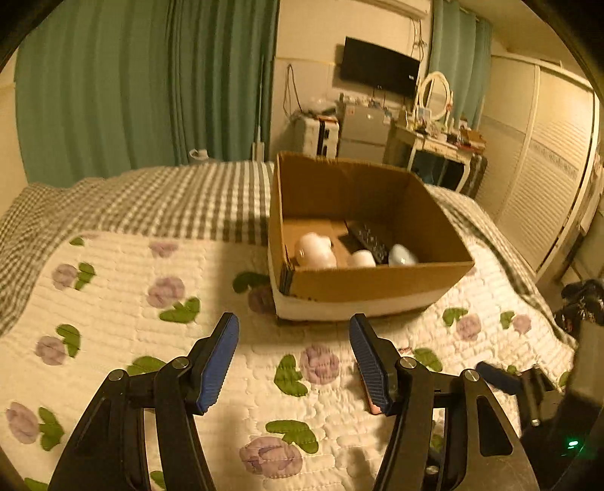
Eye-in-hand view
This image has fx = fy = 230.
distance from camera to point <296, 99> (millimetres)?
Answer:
1640 mm
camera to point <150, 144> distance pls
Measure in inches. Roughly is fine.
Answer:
53 in
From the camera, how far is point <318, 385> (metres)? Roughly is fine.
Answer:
0.20 m
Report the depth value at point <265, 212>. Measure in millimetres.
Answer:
355 mm
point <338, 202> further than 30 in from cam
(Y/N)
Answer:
N
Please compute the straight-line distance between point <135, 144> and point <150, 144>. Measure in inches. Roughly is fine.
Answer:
9 in
